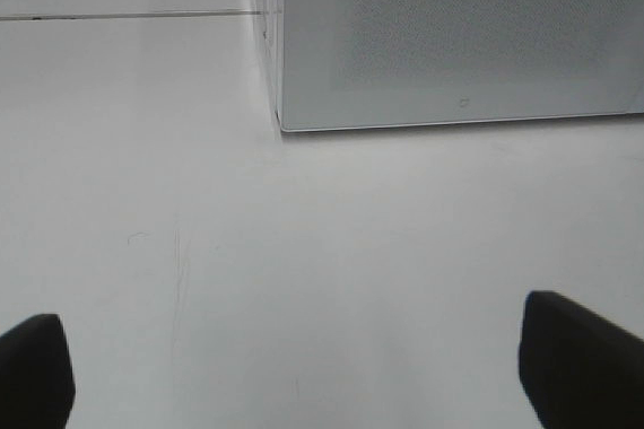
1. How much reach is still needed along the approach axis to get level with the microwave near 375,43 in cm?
39.1 cm
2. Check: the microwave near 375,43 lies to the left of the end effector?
No
